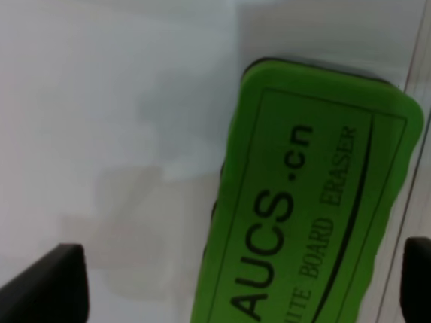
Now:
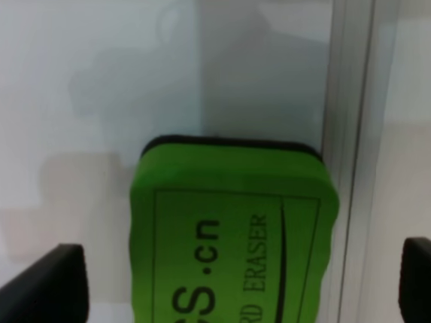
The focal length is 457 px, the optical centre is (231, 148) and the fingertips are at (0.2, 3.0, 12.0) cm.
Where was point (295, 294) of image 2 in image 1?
[366, 213]
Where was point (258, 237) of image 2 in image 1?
[344, 149]
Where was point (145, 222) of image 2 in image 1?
[248, 119]
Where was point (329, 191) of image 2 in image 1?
[417, 112]
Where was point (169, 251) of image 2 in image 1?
[262, 152]
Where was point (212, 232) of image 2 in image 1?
[305, 139]
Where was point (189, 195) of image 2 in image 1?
[292, 98]
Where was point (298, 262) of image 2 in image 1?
[376, 180]
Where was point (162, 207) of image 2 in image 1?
[266, 106]
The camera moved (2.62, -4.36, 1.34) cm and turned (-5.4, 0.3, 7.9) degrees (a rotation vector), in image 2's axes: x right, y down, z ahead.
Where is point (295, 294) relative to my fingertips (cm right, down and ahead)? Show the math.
Match in image 1: (366, 213)
Lens distortion: small
With the camera's turn undone = (366, 213) rotated by (5.4, -0.3, -7.9) degrees = (367, 151)
Shift in y = 151 - 294 = -143 px
Pixels from centre = 151 - 148 = 3 px
Depth = (focal length * move down - pixels from centre * move ahead) / shift = (457 * (-4.36) - 3 * 1.34) / (-143) = (-1992.52 - 4.02) / (-143) = -1996.54 / (-143) = 14.0 cm
Right of the camera = (x - centre x) * depth / focal length = (295 - 231) * 14.0 / 457 = 2.0 cm
Down from the camera = (y - centre y) * depth / focal length = (294 - 148) * 14.0 / 457 = 4.5 cm
Offset = (right, down, depth) - fingertips = (2.0, 4.5, 14.0) - (0.2, 3.0, 12.0) = (1.8, 1.5, 2.0) cm
Between the fingers? no
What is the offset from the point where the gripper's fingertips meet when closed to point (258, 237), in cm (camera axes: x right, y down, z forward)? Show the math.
Match in image 1: (344, 149)
Lens distortion: small
With the camera's turn undone = (344, 149) rotated by (5.4, -0.3, -7.9) degrees = (338, 90)
Shift in y = 90 - 237 = -147 px
Pixels from centre = 90 - 148 = -58 px
Depth = (focal length * move down - pixels from centre * move ahead) / shift = (457 * (-4.36) - (-58) * 1.34) / (-147) = (-1992.52 - (-77.72)) / (-147) = -1914.8 / (-147) = 13.0 cm
Right of the camera = (x - centre x) * depth / focal length = (258 - 231) * 13.0 / 457 = 0.8 cm
Down from the camera = (y - centre y) * depth / focal length = (237 - 148) * 13.0 / 457 = 2.5 cm
Offset = (right, down, depth) - fingertips = (0.8, 2.5, 13.0) - (0.2, 3.0, 12.0) = (0.6, -0.5, 1.0) cm
Between the fingers? maybe
